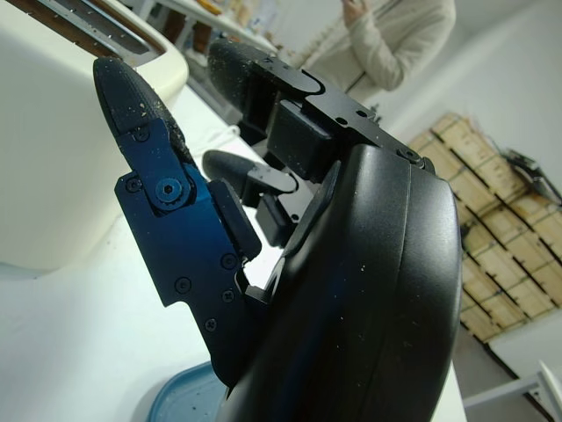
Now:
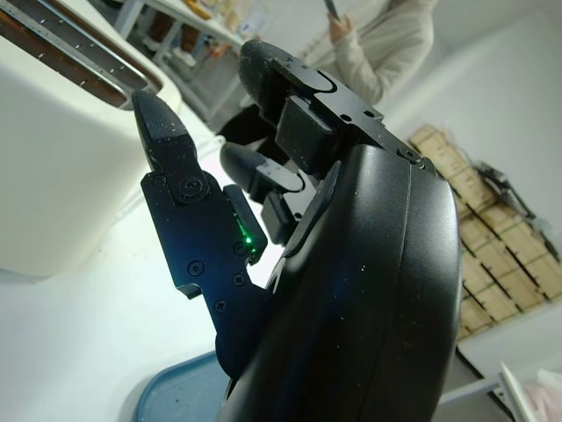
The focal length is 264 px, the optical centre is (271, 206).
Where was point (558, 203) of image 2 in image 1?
out of view
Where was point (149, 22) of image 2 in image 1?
[162, 24]
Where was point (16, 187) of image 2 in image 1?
[2, 166]
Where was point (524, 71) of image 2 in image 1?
[552, 51]
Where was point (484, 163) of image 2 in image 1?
[513, 151]
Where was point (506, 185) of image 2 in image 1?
[538, 173]
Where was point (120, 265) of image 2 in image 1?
[131, 259]
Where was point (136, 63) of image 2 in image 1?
[137, 29]
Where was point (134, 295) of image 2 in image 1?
[146, 291]
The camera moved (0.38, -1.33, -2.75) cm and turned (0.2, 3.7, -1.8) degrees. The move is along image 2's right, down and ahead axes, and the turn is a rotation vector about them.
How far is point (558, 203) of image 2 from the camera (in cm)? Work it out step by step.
Same point in image 1: out of view, so can't triangulate
Depth by eye ≈ 213.8 cm
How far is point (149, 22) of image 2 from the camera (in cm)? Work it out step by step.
Same point in image 1: (162, 24)
Lens distortion: small
With the camera's turn undone = (162, 24) rotated by (-0.2, -3.7, 1.8) degrees = (148, 16)
Parallax in y = 16 - 22 = -6 px, too small to triangulate
Depth by eye ≈ 208.9 cm
